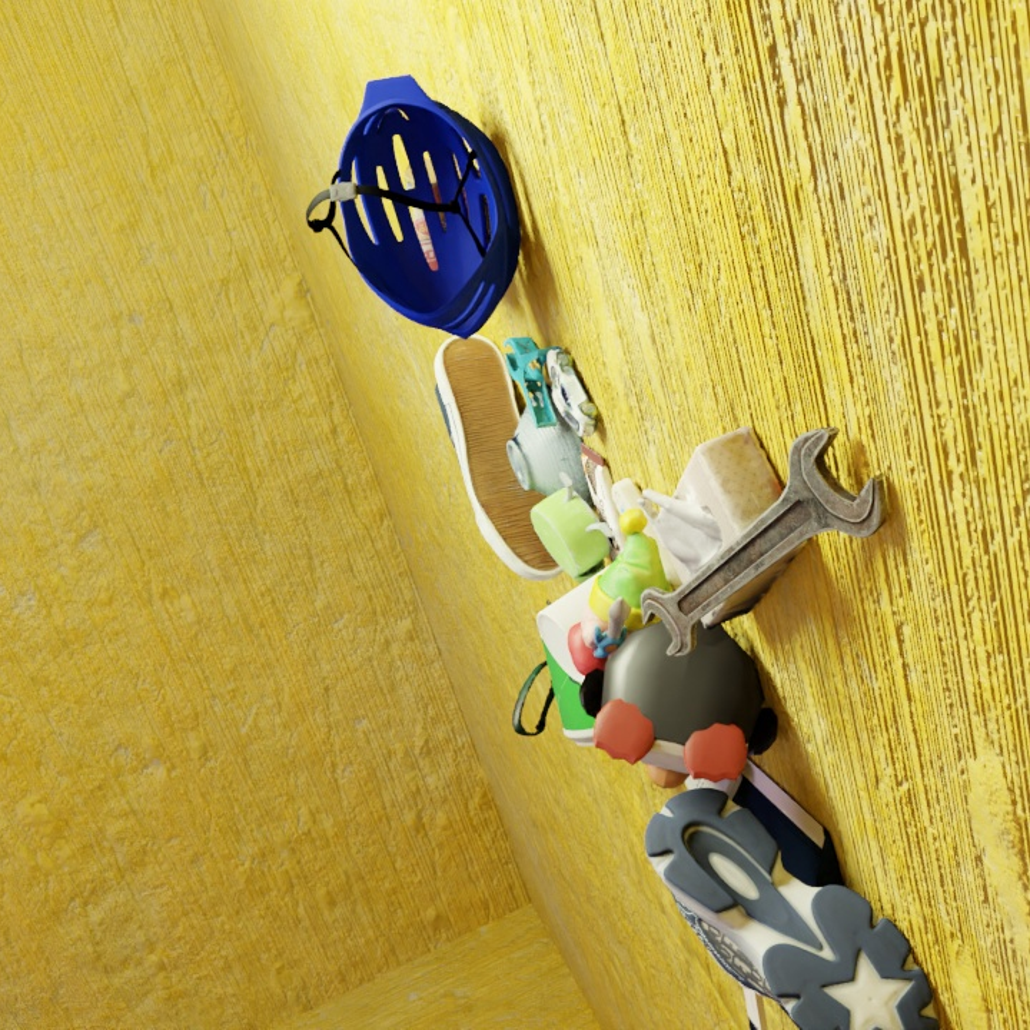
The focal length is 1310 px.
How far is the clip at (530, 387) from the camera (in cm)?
129.0
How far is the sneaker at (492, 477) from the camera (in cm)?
144.9
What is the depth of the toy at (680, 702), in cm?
109.3
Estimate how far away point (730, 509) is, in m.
0.891
